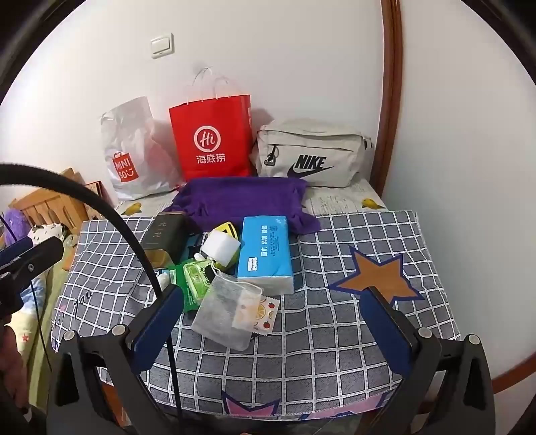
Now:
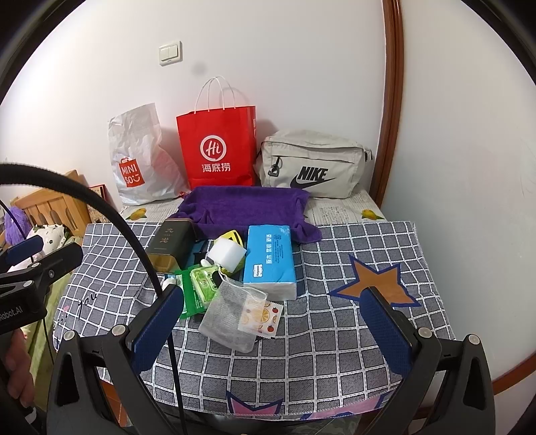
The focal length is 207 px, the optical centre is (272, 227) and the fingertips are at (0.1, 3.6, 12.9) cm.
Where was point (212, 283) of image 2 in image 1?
[204, 278]
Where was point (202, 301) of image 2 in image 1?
[195, 297]
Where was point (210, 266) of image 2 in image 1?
[204, 260]
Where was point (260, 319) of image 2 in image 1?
[255, 315]
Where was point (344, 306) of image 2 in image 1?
[344, 300]
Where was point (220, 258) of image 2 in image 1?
[214, 252]
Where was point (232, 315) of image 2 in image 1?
[226, 312]
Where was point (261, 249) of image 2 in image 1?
[256, 241]
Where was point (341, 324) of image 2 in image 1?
[341, 320]
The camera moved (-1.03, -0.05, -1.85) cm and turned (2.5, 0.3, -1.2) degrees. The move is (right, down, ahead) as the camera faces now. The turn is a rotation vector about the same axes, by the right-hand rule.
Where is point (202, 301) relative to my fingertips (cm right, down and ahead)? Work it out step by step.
Match in image 1: (195, 297)
Lens distortion: too large to triangulate
Depth by eye ≈ 30.0 cm
Right of the camera ≈ -11.0 cm
Down from the camera ≈ 11.8 cm
Offset = (right, down, depth) − fingertips = (-11.0, 11.8, 30.0) − (0.1, 3.6, 12.9) = (-11.1, 8.2, 17.1) cm
Between the fingers? no
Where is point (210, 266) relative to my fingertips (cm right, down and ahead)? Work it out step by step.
Match in image 1: (204, 260)
Lens distortion: small
Without the rotation = (204, 260) rotated by (-2.5, -0.3, 1.2) degrees = (201, 268)
Shift in x = 201 − 210 = -9 px, too small to triangulate
Depth by eye ≈ 35.4 cm
Right of the camera ≈ -10.9 cm
Down from the camera ≈ 7.0 cm
Offset = (right, down, depth) − fingertips = (-10.9, 7.0, 35.4) − (0.1, 3.6, 12.9) = (-11.0, 3.4, 22.5) cm
Between the fingers? no
